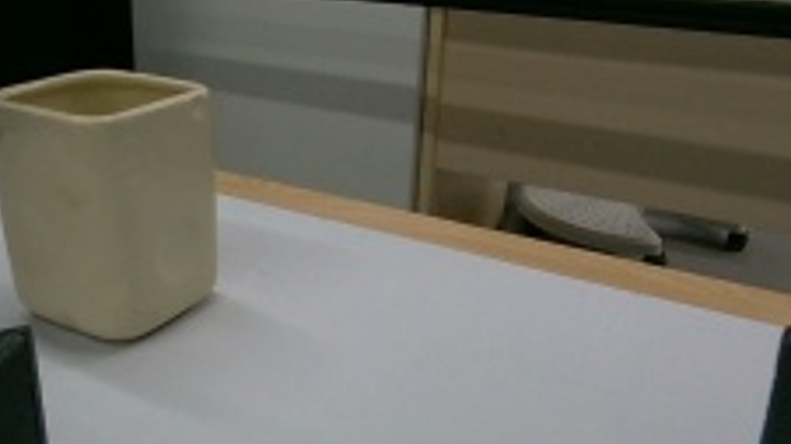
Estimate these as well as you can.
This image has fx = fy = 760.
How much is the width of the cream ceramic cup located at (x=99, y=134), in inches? 3.8
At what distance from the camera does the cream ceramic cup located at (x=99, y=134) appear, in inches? 11.8
